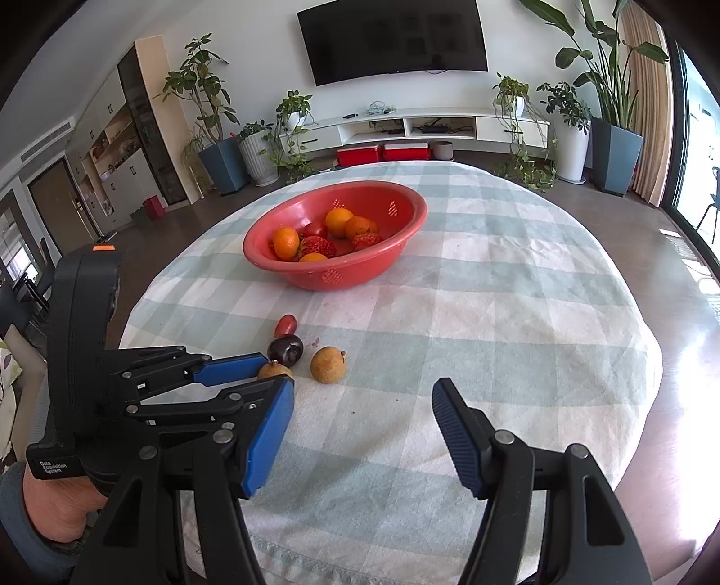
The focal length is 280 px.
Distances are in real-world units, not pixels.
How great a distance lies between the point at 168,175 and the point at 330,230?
10.955ft

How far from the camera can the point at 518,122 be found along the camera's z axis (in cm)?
125.2

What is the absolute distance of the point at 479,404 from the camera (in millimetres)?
169

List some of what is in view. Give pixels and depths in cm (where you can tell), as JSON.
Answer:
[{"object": "dark plum", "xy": [285, 350], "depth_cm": 20.8}, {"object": "white TV cabinet", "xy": [405, 126]}, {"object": "red colander bowl", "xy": [405, 198], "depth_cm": 28.8}, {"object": "small red tomato", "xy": [285, 325], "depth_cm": 23.7}]

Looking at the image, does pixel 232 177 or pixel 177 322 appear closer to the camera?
pixel 177 322

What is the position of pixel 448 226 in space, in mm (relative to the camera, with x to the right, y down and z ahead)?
(111, -108, 323)

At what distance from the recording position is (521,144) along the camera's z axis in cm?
134.6

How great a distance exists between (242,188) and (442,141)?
6.124 ft

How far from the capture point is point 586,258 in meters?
0.242

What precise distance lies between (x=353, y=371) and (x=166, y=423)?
139 mm

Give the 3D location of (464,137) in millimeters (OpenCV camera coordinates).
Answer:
(713, -1207, 1531)

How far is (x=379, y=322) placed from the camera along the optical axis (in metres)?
0.237

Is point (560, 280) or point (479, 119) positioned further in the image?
point (479, 119)

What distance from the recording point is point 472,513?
4.71 inches

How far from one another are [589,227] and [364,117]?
1.654 metres

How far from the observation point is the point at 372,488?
14.3 centimetres

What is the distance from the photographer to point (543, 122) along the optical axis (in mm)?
1185

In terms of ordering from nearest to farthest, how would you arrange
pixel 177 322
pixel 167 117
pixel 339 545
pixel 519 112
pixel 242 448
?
1. pixel 242 448
2. pixel 339 545
3. pixel 177 322
4. pixel 519 112
5. pixel 167 117
